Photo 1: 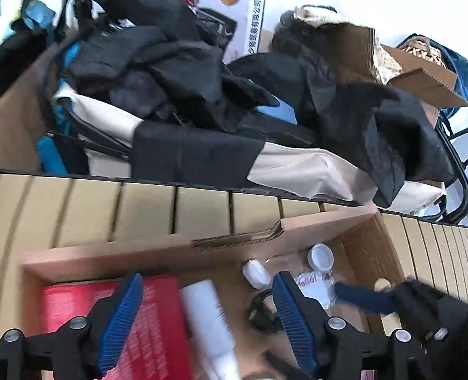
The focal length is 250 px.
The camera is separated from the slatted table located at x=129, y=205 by 0.23 m.
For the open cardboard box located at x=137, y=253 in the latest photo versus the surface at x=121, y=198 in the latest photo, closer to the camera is the open cardboard box located at x=137, y=253 in the latest photo.
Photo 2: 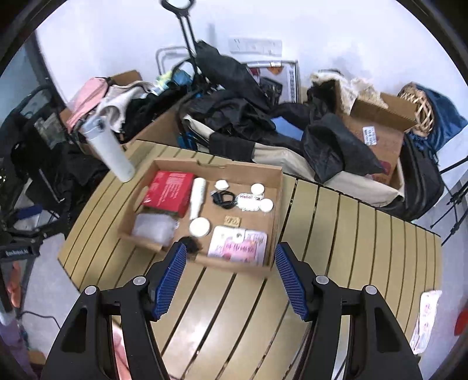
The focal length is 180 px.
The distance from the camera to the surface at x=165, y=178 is 0.42 m.
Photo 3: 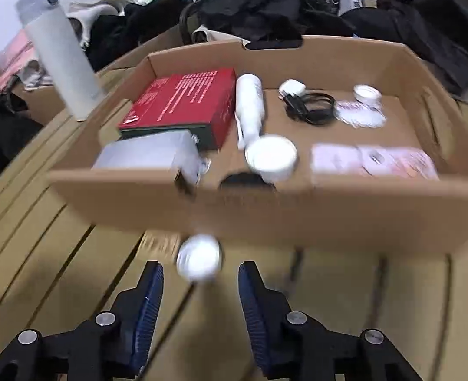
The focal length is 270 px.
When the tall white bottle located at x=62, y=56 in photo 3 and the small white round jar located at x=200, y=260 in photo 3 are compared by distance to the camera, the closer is the small white round jar.
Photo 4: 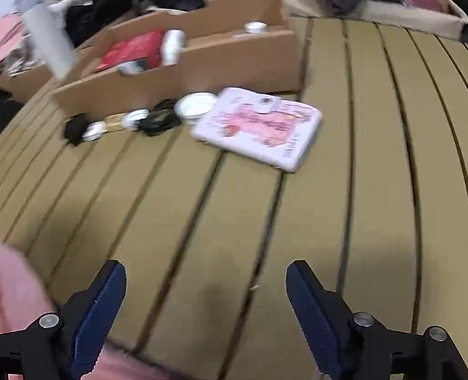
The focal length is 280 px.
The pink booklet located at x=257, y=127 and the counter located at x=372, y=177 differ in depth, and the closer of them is the counter.
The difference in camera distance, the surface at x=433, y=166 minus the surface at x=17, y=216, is -0.07 m.
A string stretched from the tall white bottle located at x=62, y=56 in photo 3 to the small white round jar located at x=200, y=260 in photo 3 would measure 0.33 m.
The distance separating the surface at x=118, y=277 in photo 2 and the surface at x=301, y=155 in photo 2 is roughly 0.54 m.
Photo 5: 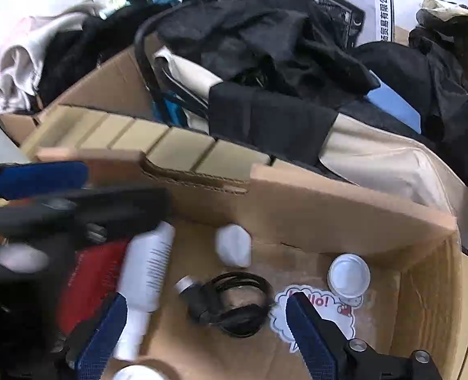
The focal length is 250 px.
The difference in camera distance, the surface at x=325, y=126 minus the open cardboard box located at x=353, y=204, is 0.12 m.
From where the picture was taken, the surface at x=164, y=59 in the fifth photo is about 0.35 m away.
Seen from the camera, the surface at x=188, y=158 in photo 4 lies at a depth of 0.26 m.
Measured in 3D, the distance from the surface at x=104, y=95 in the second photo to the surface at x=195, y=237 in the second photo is 1.26 m.
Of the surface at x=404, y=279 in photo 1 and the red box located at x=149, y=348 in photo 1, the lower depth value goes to the red box located at x=149, y=348 in photo 1.
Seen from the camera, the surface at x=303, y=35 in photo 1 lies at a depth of 0.48 m.
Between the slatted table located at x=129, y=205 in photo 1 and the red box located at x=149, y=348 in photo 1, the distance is 0.14 m.
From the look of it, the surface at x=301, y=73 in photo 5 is 0.25 m from the camera.
